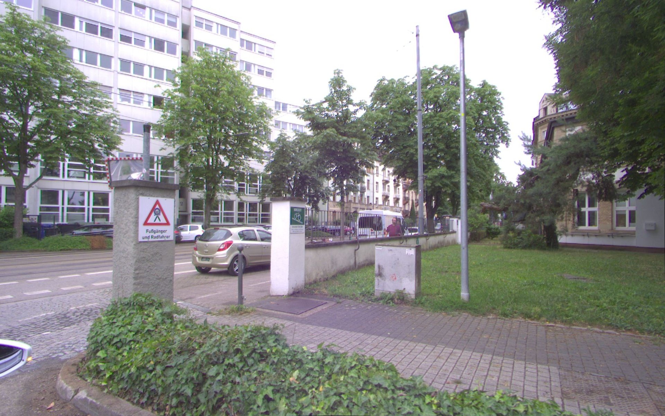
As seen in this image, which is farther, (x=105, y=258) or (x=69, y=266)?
(x=105, y=258)

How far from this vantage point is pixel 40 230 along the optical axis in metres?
23.3

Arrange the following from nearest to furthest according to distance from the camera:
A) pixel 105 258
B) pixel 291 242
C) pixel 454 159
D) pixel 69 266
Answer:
pixel 291 242 → pixel 69 266 → pixel 105 258 → pixel 454 159

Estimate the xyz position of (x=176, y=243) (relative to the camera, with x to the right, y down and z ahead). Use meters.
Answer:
(-2.09, 0.38, 4.56)

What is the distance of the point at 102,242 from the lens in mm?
20291

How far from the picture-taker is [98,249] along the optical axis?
19823mm

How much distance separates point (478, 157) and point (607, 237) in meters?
11.9

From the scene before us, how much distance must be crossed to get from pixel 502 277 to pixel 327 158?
11.0m

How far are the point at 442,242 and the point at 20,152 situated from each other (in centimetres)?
2503

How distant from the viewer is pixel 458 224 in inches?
892

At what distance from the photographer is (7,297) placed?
24.2ft

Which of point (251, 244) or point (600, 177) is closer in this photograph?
point (251, 244)

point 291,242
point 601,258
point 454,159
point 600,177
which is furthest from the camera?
point 454,159

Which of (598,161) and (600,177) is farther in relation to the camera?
(600,177)

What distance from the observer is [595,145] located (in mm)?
14529

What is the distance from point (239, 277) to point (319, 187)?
3409 cm

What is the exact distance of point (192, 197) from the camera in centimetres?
3936

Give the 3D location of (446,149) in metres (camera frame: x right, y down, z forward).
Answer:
(9.11, -4.98, 27.25)

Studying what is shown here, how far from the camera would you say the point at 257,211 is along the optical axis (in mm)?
49580

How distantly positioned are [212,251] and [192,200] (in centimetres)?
3182

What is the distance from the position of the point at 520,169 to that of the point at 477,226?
799 cm

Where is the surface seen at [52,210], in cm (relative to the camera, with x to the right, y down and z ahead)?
(-2742, -37, 3325)

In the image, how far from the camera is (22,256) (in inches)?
586
